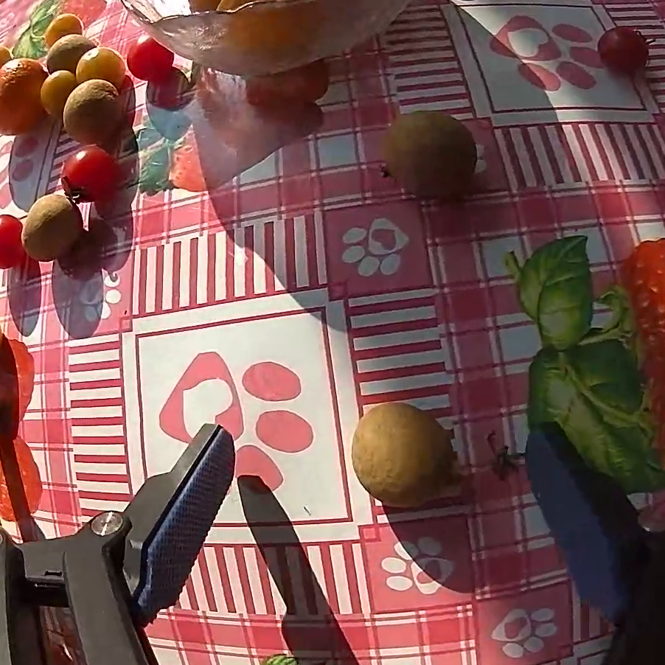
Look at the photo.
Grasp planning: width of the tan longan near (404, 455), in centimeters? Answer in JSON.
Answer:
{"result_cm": 2.5}
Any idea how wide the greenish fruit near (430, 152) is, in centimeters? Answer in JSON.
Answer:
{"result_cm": 2.6}
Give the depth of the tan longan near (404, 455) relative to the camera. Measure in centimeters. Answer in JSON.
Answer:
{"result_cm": 10.1}
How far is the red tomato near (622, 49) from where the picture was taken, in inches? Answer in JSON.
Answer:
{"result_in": 5.2}
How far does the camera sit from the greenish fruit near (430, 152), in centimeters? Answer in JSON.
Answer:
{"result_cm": 11.8}
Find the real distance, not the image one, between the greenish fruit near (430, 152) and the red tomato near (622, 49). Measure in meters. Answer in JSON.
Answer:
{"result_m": 0.096}
